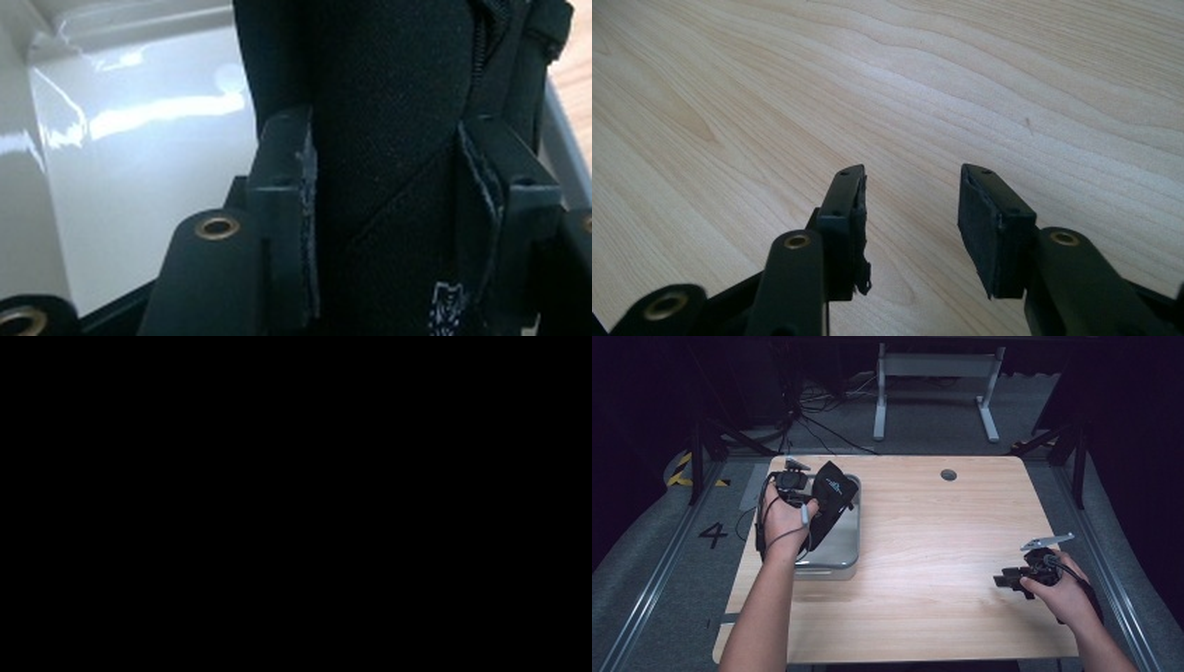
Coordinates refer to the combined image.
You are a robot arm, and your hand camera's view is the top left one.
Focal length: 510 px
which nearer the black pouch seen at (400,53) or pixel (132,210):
The black pouch seen at (400,53)
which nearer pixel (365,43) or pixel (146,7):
Pixel (365,43)
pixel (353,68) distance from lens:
0.088 m
